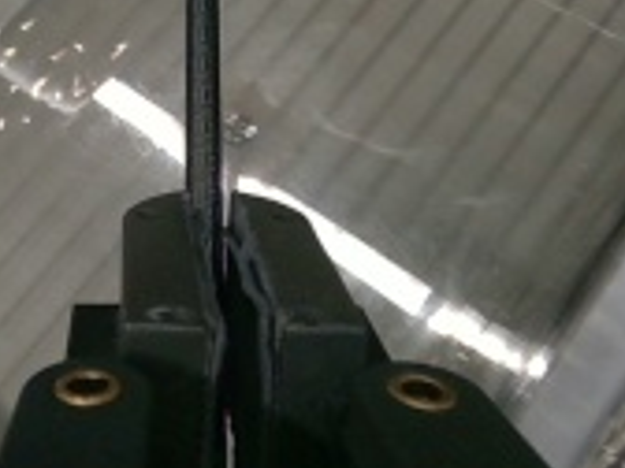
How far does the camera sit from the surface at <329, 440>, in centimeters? 7.7 centimeters
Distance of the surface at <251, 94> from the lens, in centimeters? 21.3 centimeters
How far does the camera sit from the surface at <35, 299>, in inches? 7.7 inches
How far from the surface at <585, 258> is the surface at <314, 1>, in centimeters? 9.3 centimeters
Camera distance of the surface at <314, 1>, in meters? 0.222 meters
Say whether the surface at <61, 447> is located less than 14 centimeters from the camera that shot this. yep
